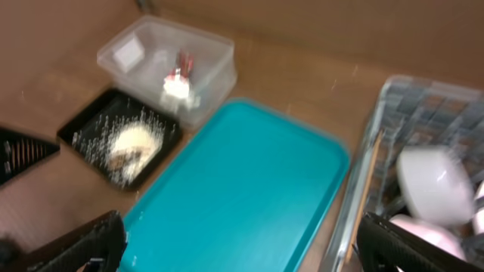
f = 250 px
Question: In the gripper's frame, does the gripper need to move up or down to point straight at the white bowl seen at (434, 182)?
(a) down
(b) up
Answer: (a) down

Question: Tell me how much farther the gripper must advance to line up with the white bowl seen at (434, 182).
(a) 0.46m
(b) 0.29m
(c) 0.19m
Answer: (c) 0.19m

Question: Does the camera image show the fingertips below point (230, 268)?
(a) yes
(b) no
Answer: (b) no

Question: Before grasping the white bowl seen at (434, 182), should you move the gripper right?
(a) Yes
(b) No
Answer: (a) Yes

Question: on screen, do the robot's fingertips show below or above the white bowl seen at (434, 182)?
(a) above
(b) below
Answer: (b) below

